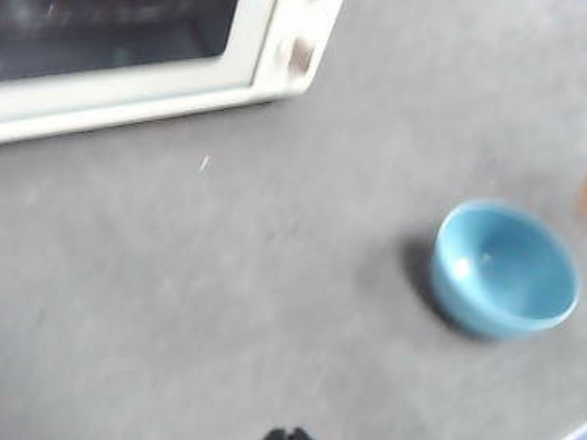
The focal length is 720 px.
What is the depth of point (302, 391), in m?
0.511
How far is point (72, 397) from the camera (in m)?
0.459
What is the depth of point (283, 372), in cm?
51.5
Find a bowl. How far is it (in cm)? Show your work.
Pixel: (506, 267)
Endpoints: (427, 277), (571, 261)
Span in the image = √((571 − 427)² + (277 − 261)²) = 145 px
Physical span ≈ 12.0 cm
Distance = focal length × physical span ÷ span in the image = 720 × 12.0 ÷ 145 = 59.6 cm
